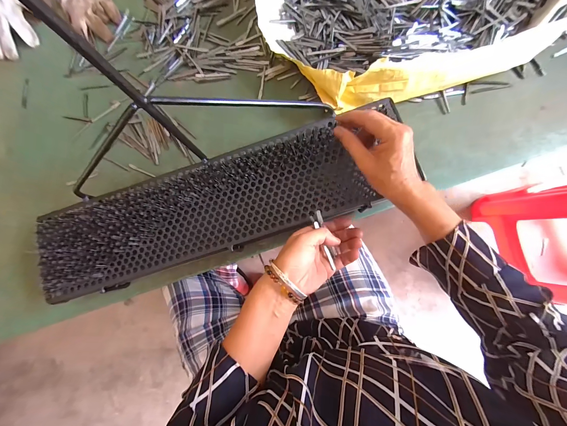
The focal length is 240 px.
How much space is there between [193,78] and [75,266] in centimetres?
39.0

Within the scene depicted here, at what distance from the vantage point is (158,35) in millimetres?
504

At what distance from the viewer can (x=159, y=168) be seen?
0.466 m

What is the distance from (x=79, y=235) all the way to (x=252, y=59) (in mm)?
433

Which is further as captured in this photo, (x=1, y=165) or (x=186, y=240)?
(x=1, y=165)

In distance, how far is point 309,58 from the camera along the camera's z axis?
44.4 centimetres

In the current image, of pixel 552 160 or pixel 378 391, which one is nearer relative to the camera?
pixel 378 391

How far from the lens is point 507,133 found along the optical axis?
1.391ft

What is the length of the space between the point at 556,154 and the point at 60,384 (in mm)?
2233

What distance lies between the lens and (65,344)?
1108 millimetres

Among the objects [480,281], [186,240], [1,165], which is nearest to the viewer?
[480,281]

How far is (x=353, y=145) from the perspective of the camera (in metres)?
0.307

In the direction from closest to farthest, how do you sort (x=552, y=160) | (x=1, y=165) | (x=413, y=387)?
(x=413, y=387), (x=1, y=165), (x=552, y=160)

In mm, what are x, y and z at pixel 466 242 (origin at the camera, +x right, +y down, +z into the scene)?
(209, 34, 279)

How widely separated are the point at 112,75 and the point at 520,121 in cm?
59.8

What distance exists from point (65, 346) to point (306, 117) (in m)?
1.438

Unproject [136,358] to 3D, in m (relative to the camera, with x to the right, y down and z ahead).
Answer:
(-0.626, 0.619, 1.043)

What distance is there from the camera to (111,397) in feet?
3.380

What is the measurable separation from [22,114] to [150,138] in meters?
0.293

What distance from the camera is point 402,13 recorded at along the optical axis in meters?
0.445

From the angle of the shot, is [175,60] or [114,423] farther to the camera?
[114,423]

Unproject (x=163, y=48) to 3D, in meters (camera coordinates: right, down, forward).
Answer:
(-0.244, -0.335, 0.500)

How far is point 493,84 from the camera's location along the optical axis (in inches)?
17.16
